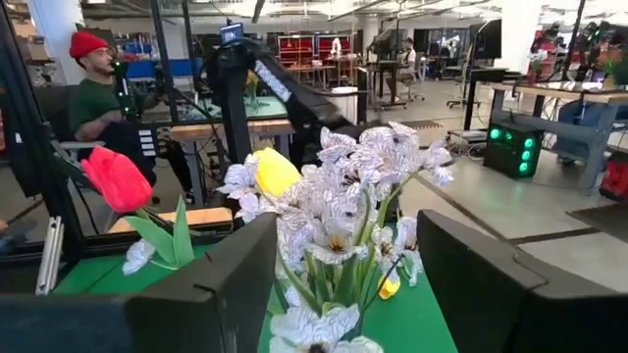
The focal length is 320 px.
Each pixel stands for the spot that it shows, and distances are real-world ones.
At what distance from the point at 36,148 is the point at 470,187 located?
10.757 feet

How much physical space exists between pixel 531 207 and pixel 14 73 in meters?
3.211

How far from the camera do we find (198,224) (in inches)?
32.19

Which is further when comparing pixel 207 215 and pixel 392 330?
pixel 207 215

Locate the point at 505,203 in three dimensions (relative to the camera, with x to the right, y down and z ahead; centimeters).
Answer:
(168.7, 23.5, 277.8)

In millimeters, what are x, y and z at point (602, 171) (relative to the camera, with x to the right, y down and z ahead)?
(2578, -51, 2804)

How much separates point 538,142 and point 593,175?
21.83 inches

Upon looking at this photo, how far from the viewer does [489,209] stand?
268.5cm

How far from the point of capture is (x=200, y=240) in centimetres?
73.0

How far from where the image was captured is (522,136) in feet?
10.567

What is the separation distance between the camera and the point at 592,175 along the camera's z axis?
9.296ft

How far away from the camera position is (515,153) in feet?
10.833

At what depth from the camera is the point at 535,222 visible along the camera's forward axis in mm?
2448

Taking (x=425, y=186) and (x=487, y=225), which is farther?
(x=425, y=186)

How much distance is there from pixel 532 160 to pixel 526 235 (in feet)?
4.457

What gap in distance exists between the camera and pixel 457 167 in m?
3.664

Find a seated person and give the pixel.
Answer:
[98,93]
